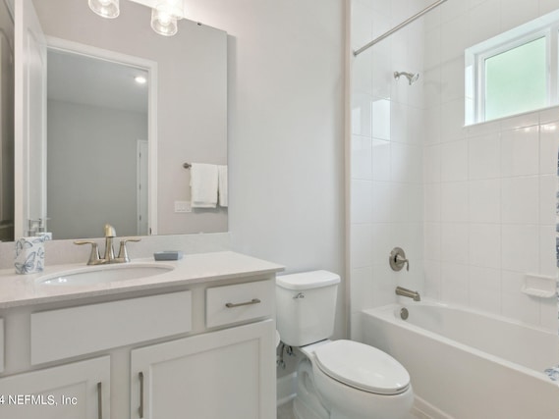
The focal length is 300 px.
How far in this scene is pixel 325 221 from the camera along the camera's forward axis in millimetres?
1902

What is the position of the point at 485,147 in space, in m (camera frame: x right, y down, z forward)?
(1.40, -0.42, 2.03)

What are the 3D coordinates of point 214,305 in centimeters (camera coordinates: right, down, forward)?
(-21, 31, 98)

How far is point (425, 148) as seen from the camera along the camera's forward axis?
7.88 feet

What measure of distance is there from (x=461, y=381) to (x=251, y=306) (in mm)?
1182

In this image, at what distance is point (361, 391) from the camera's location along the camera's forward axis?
117 centimetres

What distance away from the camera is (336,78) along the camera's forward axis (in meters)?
1.94

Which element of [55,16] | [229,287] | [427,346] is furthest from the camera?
[427,346]

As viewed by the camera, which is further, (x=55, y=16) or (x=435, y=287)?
(x=435, y=287)

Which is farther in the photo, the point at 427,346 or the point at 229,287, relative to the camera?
the point at 427,346

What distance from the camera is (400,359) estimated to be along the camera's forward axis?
5.71 feet

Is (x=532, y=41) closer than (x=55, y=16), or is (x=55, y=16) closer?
(x=55, y=16)

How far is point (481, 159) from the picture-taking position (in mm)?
2048

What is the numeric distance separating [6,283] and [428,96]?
8.95 feet

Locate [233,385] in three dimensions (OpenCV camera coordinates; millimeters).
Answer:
(-155, 592, 1014)

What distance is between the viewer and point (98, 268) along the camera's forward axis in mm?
1124

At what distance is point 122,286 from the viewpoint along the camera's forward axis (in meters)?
0.83

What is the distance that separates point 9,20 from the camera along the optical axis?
1106 millimetres

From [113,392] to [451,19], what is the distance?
2952 millimetres

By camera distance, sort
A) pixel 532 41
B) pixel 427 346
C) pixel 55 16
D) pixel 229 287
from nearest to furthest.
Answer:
pixel 229 287, pixel 55 16, pixel 427 346, pixel 532 41

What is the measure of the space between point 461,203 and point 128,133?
218 centimetres

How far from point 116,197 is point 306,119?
3.67 feet

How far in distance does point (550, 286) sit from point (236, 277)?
6.09 feet
